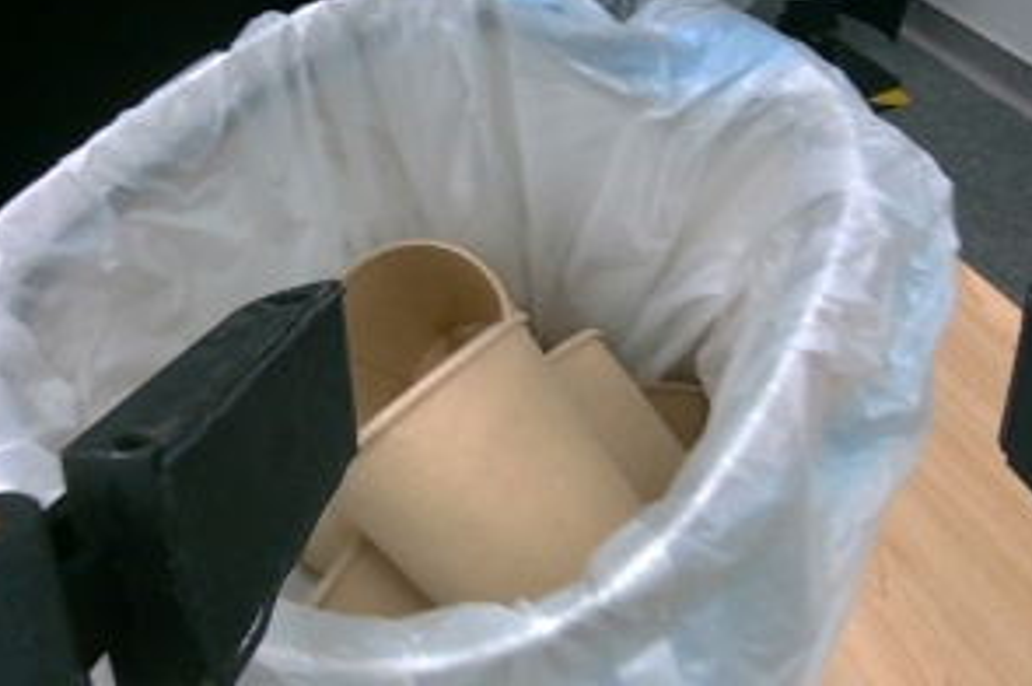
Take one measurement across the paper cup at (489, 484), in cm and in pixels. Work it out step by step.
True span ≈ 6.0 cm
Endpoints: (392, 558), (583, 415)
Apparent span = √((583 - 392)² + (558 - 415)²) = 239 px
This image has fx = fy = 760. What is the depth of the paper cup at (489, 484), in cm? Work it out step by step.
Depth = focal length · true span / apparent span = 760 · 6.0 / 239 = 19.1 cm
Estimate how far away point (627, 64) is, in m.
0.23
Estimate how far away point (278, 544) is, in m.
0.07
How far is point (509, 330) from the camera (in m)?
0.20
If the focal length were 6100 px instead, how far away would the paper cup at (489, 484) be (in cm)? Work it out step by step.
Depth = focal length · true span / apparent span = 6100 · 6.0 / 239 = 153.1 cm
